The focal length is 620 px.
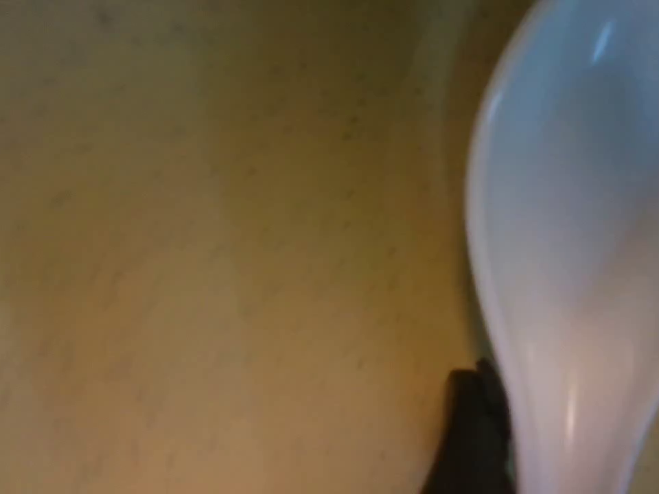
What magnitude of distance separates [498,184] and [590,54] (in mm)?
27

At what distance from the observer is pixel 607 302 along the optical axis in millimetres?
114

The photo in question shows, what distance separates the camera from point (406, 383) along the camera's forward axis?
12.1 centimetres

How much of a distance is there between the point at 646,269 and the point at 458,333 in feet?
0.121

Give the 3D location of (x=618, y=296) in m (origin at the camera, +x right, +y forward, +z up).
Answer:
(0.054, 0.113, -0.009)

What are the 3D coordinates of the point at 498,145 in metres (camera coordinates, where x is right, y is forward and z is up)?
(0.030, 0.110, 0.018)

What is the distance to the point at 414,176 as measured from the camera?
11.2 cm

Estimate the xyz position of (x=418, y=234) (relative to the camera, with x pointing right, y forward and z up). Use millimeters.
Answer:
(16, 115, 2)

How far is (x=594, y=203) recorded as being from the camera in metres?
0.111

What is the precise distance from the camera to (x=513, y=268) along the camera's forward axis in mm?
113

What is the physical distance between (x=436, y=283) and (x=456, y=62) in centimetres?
4.0

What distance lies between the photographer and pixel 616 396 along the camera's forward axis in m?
0.115

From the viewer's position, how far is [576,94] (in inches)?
4.26

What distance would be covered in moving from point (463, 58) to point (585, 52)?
22 millimetres

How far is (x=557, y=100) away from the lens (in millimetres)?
109

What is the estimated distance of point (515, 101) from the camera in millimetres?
108

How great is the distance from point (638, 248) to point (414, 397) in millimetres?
51

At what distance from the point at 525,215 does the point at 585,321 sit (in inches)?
0.94
